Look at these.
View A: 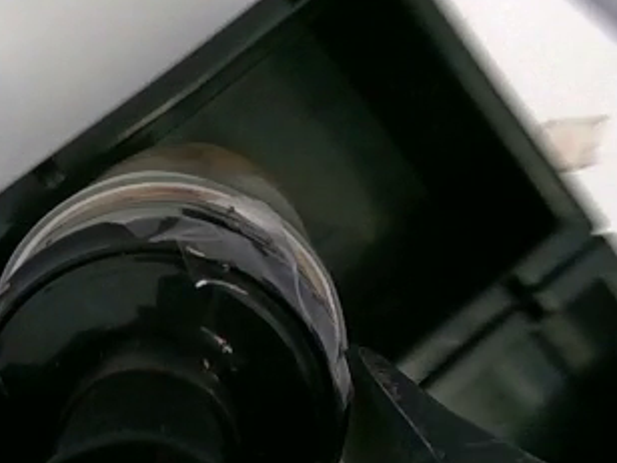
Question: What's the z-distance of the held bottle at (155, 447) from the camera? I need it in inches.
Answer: 3.2

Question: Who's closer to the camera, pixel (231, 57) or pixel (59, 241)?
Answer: pixel (59, 241)

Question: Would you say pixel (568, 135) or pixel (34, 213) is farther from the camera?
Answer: pixel (568, 135)

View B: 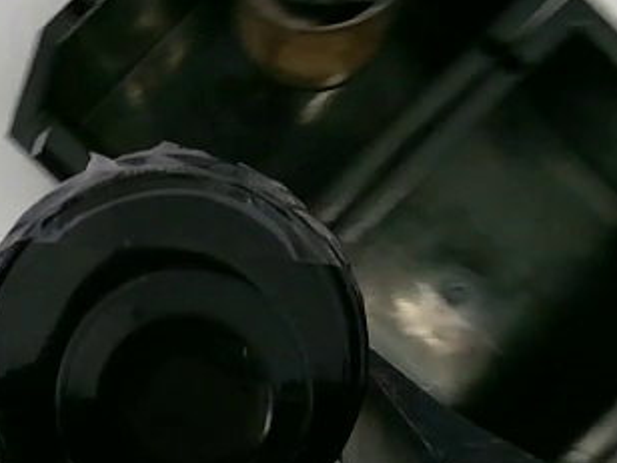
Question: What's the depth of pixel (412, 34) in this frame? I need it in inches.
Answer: 13.9

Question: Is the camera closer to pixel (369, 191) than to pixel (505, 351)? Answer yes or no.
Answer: yes

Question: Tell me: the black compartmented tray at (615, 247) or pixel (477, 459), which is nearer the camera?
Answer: pixel (477, 459)

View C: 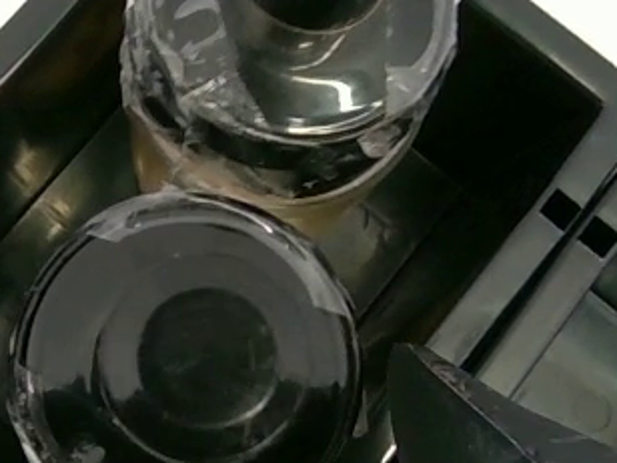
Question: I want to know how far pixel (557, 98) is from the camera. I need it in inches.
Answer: 7.4

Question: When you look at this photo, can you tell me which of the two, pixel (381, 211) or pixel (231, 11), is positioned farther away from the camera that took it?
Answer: pixel (381, 211)

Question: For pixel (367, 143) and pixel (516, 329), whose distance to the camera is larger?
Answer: pixel (516, 329)

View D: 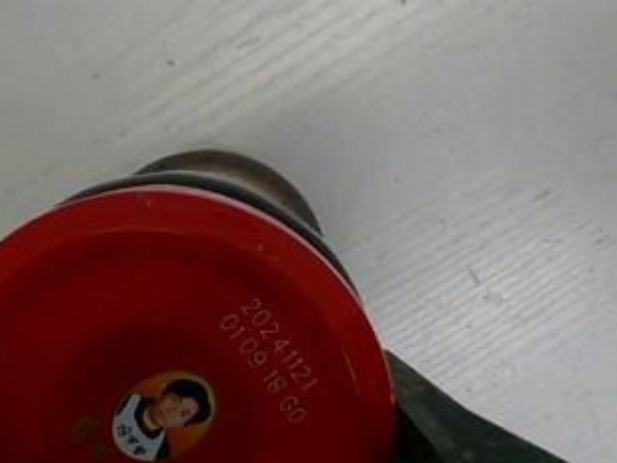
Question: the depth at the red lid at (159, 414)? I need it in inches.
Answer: 4.2

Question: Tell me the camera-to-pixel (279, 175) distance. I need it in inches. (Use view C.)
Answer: 5.6

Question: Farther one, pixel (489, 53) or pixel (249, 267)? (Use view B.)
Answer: pixel (489, 53)

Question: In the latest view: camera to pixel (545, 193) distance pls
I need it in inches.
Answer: 9.4

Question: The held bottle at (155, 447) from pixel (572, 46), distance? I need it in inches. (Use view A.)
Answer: 12.2

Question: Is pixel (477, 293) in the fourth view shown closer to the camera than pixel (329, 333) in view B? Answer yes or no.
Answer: no

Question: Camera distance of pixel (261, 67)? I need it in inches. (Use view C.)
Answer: 5.1

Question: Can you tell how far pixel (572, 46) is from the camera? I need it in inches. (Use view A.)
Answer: 13.7

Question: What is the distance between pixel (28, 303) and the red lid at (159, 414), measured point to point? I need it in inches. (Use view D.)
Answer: 0.9

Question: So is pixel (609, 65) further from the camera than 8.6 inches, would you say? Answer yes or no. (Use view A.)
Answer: yes

